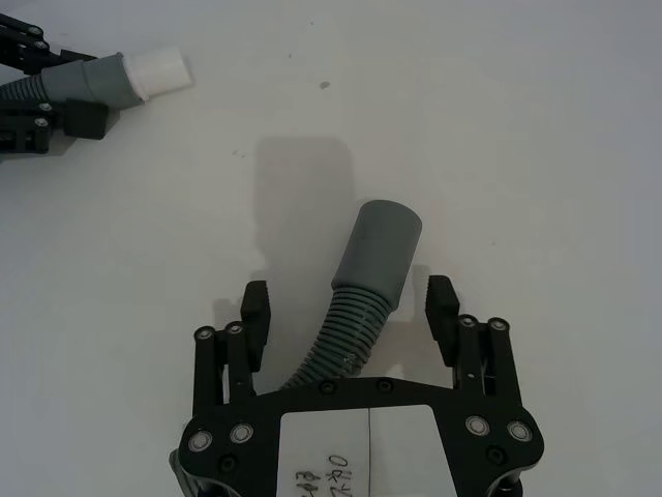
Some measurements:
Query: What depth does the camera see the wider sleeve at column 380, row 243 at?
Result: Approximately 15.6 cm.
Query: What depth does the camera see pixel column 69, row 42 at?
Result: Approximately 23.5 cm.
Query: What depth does the camera see pixel column 261, row 408 at?
Result: Approximately 11.3 cm.
Query: What depth does the camera see pixel column 212, row 120 at?
Result: Approximately 21.5 cm.
Query: What depth does the camera see pixel column 233, row 84 at?
Result: Approximately 22.3 cm.
Query: What depth does the camera see pixel column 612, row 296 at?
Result: Approximately 17.9 cm.
Query: How far is pixel column 380, row 169 from where the picture was taken?
Result: 20.2 cm or so.
Query: Please tell me the depth of pixel column 564, row 74 as seen from the camera.
Result: Close to 22.2 cm.
